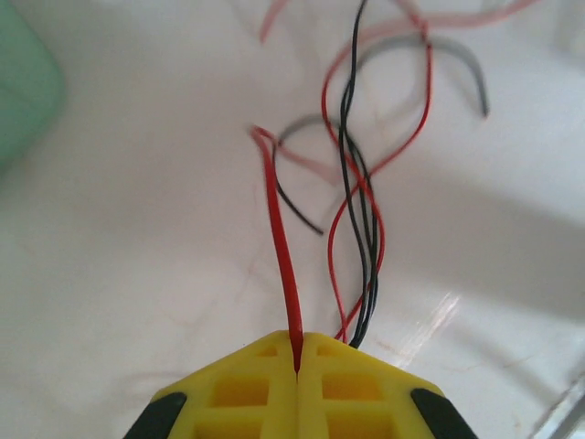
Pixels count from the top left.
measured depth of the spot at pixel (x=495, y=250) - 26.2 cm
viewer distance to the spot at pixel (x=186, y=338) - 25.1 cm
the spot at pixel (x=185, y=323) distance from viewpoint - 25.1 cm
lens-to-spot at pixel (x=176, y=364) distance - 24.9 cm
real distance the spot at pixel (x=495, y=250) to the spot at pixel (x=185, y=323) - 23.0 cm
the spot at pixel (x=96, y=303) to the spot at pixel (x=242, y=291) dist - 10.3 cm
